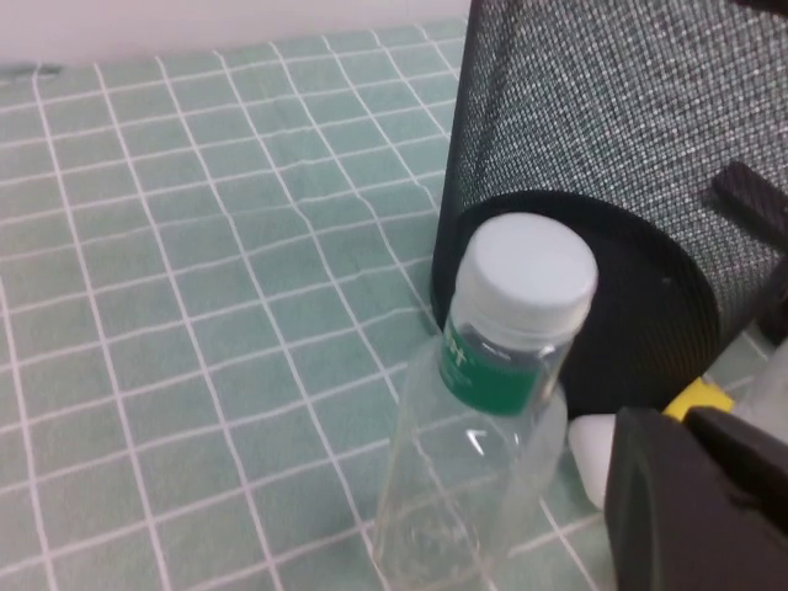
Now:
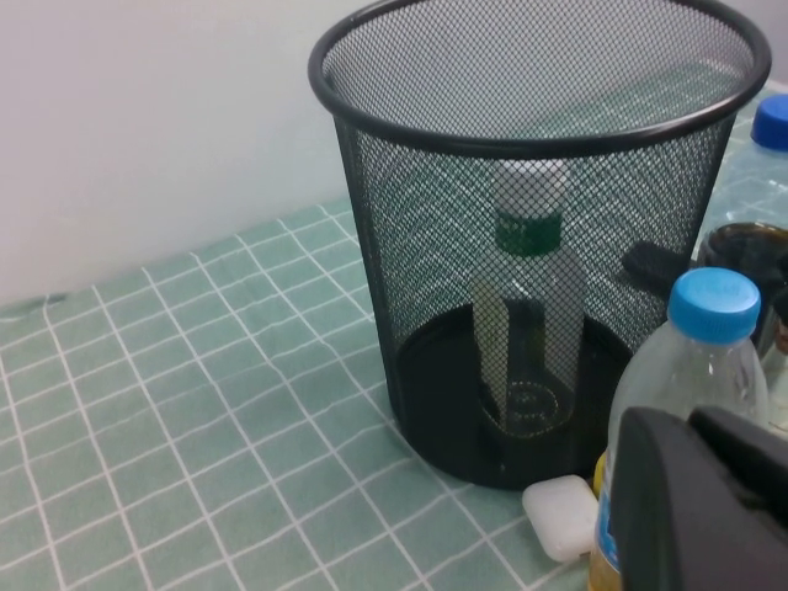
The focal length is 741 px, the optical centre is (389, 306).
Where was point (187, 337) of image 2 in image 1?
[201, 153]
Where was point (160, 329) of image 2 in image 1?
[170, 135]
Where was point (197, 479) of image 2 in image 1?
[197, 324]
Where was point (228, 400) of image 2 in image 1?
[242, 240]
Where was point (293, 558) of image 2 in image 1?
[300, 440]
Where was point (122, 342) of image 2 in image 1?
[123, 141]
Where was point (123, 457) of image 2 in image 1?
[112, 279]
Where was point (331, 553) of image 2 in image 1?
[344, 444]
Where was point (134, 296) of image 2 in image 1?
[143, 88]
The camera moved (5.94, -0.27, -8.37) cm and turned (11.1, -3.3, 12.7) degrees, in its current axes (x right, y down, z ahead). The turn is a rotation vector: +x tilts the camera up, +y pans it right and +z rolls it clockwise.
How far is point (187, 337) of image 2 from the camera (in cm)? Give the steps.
In image 1: (201, 153)
Lens distortion: small
Corrected for the turn = (201, 153) rotated by (-11.1, 3.3, -12.7) degrees = (236, 337)
Parallax in x = 236 − 187 = 49 px
Pixels from centre = 236 − 389 = -153 px
Depth = (focal length × move right − pixels from centre × move ahead) / parallax = (741 × 5.94 − (-153) × (-8.37)) / 49 = (4401.54 − 1280.61) / 49 = 3120.93 / 49 = 63.7 cm
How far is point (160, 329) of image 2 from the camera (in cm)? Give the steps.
In image 1: (170, 135)
Lens distortion: small
Corrected for the turn = (170, 135) rotated by (-11.1, 3.3, -12.7) degrees = (204, 327)
Parallax in x = 204 − 160 = 44 px
Pixels from centre = 204 − 389 = -185 px
Depth = (focal length × move right − pixels from centre × move ahead) / parallax = (741 × 5.94 − (-185) × (-8.37)) / 44 = (4401.54 − 1548.45) / 44 = 2853.09 / 44 = 64.8 cm
